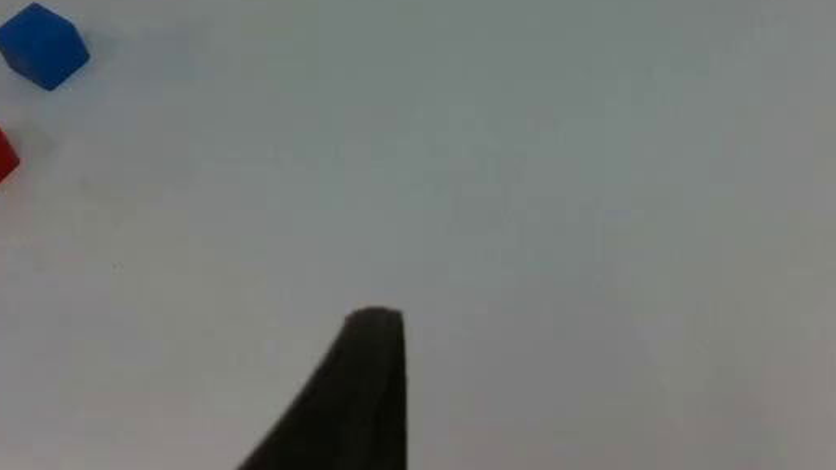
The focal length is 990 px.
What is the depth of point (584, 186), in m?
0.47
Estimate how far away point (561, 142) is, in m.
0.49
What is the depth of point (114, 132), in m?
0.50
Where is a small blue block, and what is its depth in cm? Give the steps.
Position in the image: (38, 43)
Endpoints: (18, 14), (65, 79)
Size in pixels = √((65 - 18)² + (79 - 14)²) = 80 px
Real size ≈ 3.9 cm
Distance = focal length · real size / size in pixels = 990 · 3.9 / 80 = 48.3 cm
